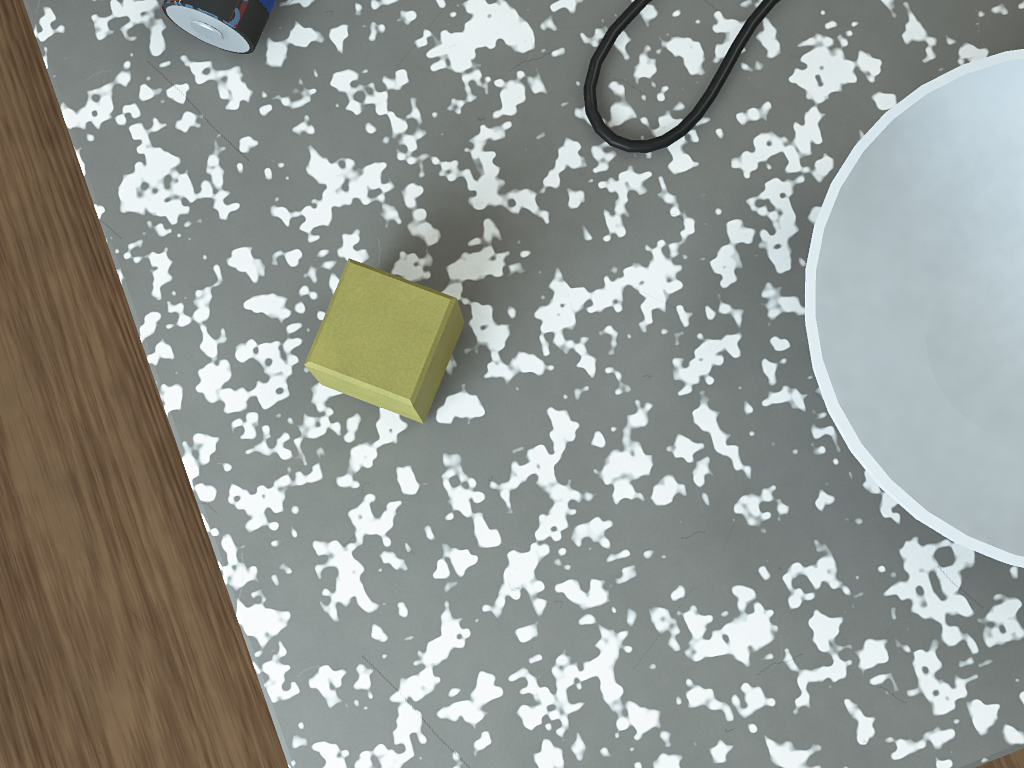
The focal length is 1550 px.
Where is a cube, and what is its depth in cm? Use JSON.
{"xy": [385, 340], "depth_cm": 47.5}
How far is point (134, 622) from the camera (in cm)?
135.5
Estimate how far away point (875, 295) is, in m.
0.495
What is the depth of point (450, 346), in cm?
50.1
